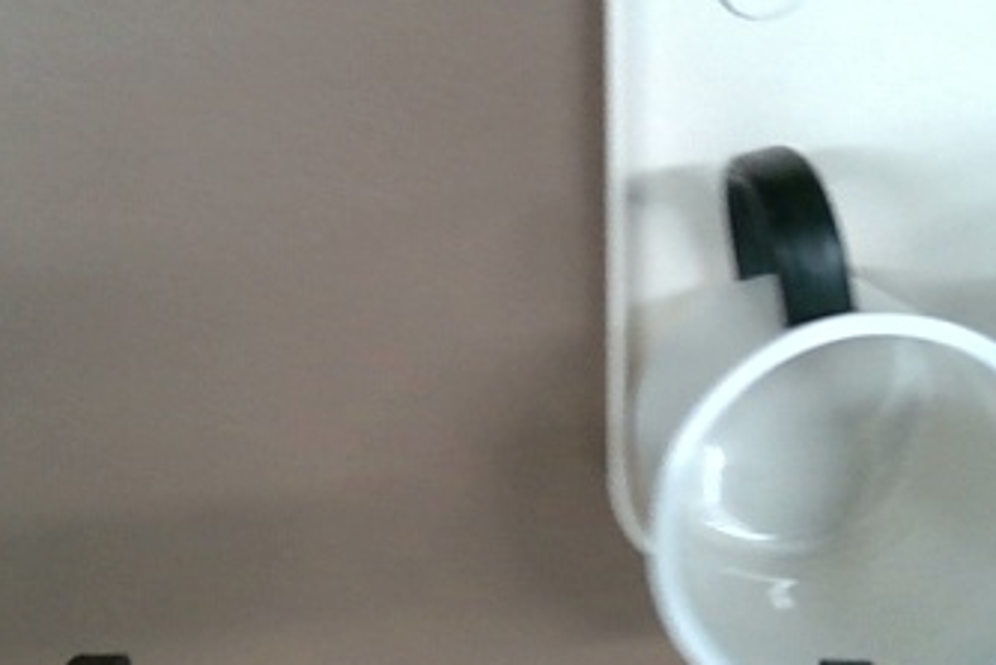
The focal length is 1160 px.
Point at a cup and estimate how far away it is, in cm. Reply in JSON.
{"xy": [866, 481], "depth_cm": 33.1}
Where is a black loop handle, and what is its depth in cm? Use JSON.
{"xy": [785, 237], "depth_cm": 25.1}
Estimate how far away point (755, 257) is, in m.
0.291
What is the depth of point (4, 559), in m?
0.334
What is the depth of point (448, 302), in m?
0.324
